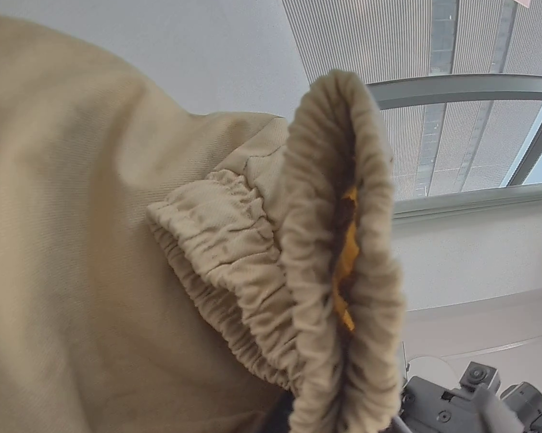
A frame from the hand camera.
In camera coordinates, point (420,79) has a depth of four feet.
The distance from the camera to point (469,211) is five feet.
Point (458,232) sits five feet from the camera.
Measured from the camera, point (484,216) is five feet away.
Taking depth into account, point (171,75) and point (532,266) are eight feet apart.
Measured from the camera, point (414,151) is five feet away.
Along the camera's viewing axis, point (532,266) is four feet out.
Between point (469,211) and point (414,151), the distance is three feet.
